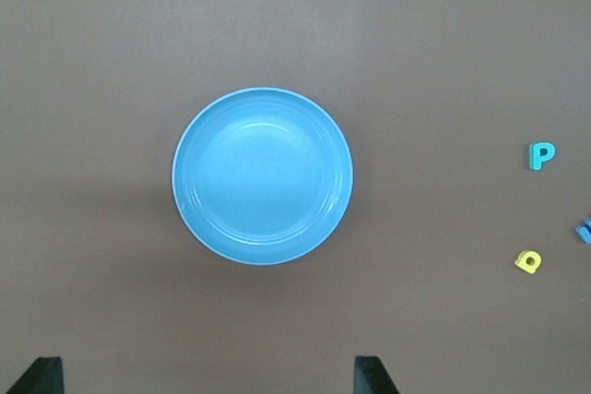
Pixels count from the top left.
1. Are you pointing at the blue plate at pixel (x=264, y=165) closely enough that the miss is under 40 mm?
nope
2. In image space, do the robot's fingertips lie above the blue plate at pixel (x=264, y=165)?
nope
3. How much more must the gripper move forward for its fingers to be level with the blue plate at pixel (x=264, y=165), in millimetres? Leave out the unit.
398
